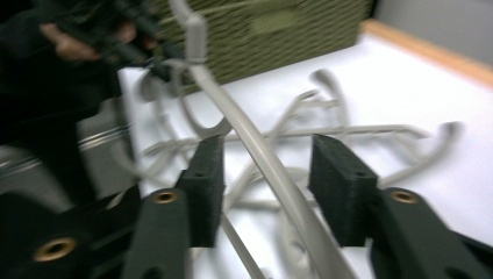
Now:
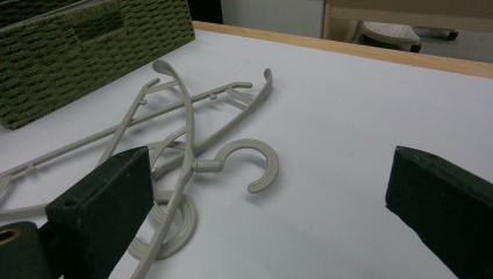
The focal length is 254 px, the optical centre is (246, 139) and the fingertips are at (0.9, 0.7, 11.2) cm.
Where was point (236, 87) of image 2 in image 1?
[405, 132]
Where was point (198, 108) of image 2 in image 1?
[352, 141]
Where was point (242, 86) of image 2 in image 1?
[414, 133]
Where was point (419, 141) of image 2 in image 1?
out of view
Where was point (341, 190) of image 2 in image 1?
out of view
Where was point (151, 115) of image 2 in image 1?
[302, 134]
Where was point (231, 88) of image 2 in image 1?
[398, 131]
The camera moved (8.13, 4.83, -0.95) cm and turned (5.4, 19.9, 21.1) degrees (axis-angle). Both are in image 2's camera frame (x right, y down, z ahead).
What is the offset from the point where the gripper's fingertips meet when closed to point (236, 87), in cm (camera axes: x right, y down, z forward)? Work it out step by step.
Match in image 1: (405, 132)
Lens distortion: small
Without the rotation = (405, 132) rotated by (-5.4, -19.9, -21.1) degrees = (295, 121)
Disparity in x = 295 - 236 = 59 px
Pixels from centre = 295 - 246 = 49 px
Depth = (focal length × move right - pixels from centre × move ahead) / disparity = (254 × 8.13 - 49 × (-0.95)) / 59 = (2065.02 - (-46.55)) / 59 = 2111.57 / 59 = 35.8 cm
Right of the camera = (x - centre x) × depth / focal length = (236 - 246) × 35.8 / 254 = -1.4 cm
Down from the camera = (y - centre y) × depth / focal length = (87 - 139) × 35.8 / 254 = -7.3 cm
From the fingertips = (right, down, depth) - fingertips = (-1.4, -7.3, 35.8) - (0.9, 0.7, 11.2) = (-2.3, -8.0, 24.6) cm
Between the fingers? no
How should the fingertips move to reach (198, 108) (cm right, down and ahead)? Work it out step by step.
Match in image 1: (352, 141)
Lens distortion: small
Without the rotation = (352, 141) rotated by (-5.4, -19.9, -21.1) degrees = (258, 144)
Disparity in x = 258 - 198 = 60 px
Pixels from centre = 258 - 246 = 12 px
Depth = (focal length × move right - pixels from centre × move ahead) / disparity = (254 × 8.13 - 12 × (-0.95)) / 60 = (2065.02 - (-11.4)) / 60 = 2076.42 / 60 = 34.6 cm
Right of the camera = (x - centre x) × depth / focal length = (198 - 246) × 34.6 / 254 = -6.5 cm
Down from the camera = (y - centre y) × depth / focal length = (108 - 139) × 34.6 / 254 = -4.2 cm
From the fingertips = (right, down, depth) - fingertips = (-6.5, -4.2, 34.6) - (0.9, 0.7, 11.2) = (-7.4, -4.9, 23.4) cm
Between the fingers? no
